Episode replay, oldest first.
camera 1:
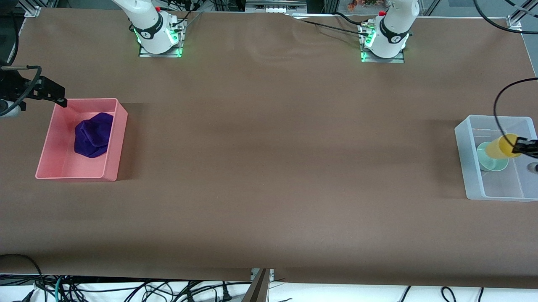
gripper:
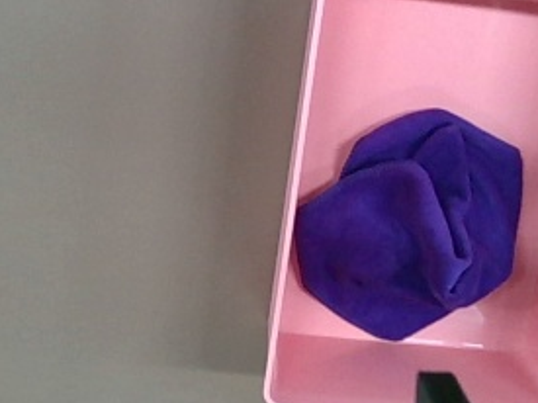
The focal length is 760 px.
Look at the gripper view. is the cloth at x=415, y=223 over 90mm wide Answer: yes
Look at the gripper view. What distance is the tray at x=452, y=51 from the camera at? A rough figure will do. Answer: Approximately 595mm.
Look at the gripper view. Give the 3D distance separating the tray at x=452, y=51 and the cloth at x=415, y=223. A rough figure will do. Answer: 138mm
